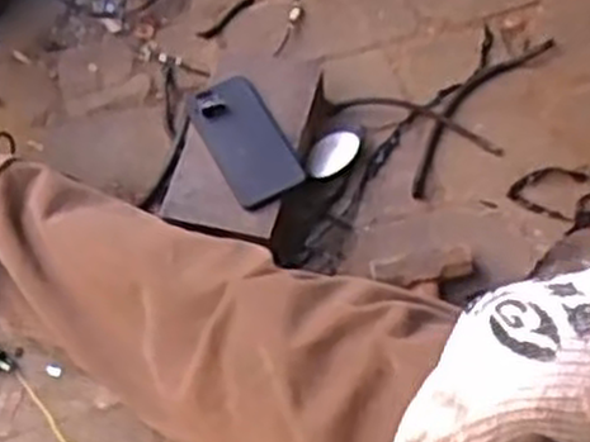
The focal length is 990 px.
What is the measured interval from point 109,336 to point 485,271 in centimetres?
38.7

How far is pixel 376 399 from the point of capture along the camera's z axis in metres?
0.606

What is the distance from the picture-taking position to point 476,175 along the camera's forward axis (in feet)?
3.457

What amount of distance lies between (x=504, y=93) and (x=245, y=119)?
0.298 meters

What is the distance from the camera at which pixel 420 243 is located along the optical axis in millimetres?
1018

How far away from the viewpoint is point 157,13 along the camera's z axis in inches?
44.62

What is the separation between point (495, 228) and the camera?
102.9 centimetres

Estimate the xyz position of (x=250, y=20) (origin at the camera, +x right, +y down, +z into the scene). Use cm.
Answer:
(-5.1, -22.7, 112.2)

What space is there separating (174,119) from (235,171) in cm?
13.2

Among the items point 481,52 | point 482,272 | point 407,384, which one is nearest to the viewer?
point 407,384

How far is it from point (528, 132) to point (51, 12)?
55.7 cm

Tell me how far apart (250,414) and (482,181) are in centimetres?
45.9

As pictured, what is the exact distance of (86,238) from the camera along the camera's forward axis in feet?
2.775

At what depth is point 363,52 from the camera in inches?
43.86

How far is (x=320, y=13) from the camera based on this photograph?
1.130 metres

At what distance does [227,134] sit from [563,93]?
38.2cm

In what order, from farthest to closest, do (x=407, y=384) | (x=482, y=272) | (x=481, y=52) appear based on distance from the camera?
(x=481, y=52) → (x=482, y=272) → (x=407, y=384)

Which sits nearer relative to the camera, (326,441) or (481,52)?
(326,441)

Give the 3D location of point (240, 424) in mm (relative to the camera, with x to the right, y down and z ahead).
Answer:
(-39, 146, 706)

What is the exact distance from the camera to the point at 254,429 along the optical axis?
700 mm

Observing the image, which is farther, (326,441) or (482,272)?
(482,272)

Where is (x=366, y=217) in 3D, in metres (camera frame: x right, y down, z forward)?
(0.074, -0.004, 1.033)

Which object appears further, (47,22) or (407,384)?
(47,22)
